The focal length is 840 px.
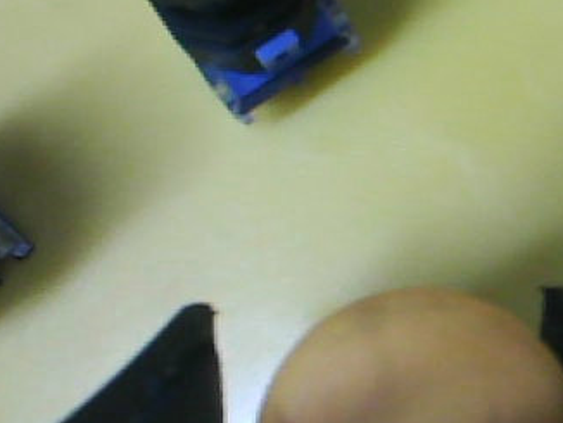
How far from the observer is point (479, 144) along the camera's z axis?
17.6 centimetres

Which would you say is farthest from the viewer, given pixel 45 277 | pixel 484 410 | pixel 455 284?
pixel 45 277

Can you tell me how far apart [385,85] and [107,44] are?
0.066 meters

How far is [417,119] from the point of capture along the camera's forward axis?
0.180 meters

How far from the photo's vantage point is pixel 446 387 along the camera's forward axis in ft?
0.301

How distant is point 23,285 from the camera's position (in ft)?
0.636

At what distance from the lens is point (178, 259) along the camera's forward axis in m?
0.187

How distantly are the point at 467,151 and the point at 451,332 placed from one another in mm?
87

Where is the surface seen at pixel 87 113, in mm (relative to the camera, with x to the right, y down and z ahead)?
(-44, -23, 199)

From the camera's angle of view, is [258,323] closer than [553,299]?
No

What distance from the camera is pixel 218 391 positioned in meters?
0.113

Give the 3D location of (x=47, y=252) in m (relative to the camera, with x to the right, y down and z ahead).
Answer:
(-0.050, 0.009, 0.194)

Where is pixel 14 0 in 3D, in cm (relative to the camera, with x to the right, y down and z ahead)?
(-6.3, -5.0, 20.8)

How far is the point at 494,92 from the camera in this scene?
177 mm

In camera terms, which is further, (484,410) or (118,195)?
(118,195)

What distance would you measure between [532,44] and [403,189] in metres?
0.043

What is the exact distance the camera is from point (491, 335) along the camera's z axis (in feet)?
0.312

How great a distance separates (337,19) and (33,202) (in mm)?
81

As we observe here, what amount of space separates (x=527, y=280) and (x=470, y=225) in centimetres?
1.6

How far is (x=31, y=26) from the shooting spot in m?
0.206

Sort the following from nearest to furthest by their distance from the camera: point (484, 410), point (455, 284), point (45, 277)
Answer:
1. point (484, 410)
2. point (455, 284)
3. point (45, 277)

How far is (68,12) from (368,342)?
138 mm

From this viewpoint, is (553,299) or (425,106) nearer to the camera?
(553,299)
